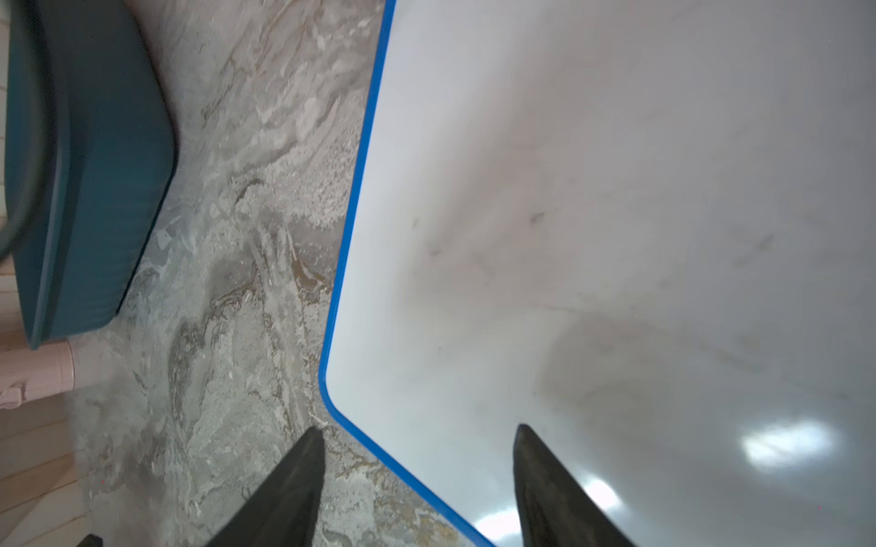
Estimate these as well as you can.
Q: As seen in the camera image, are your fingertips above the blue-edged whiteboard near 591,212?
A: No.
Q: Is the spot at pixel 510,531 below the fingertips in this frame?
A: Yes.
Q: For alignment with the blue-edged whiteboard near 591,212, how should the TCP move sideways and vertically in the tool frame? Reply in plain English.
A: Shift it 5.7 cm to the right and 5.8 cm up.
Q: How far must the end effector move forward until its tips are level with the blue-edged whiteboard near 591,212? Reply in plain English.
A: 3.8 cm forward.
